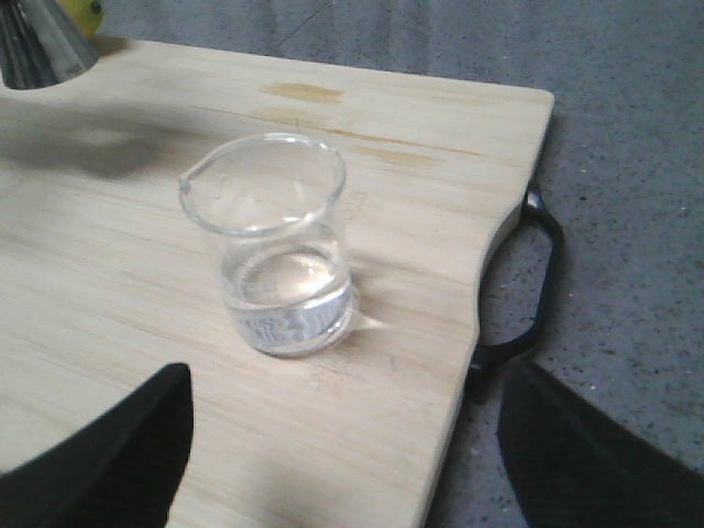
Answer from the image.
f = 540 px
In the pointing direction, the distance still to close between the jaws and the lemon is 30 cm.
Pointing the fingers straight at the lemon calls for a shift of 18 cm left and 9 cm up.
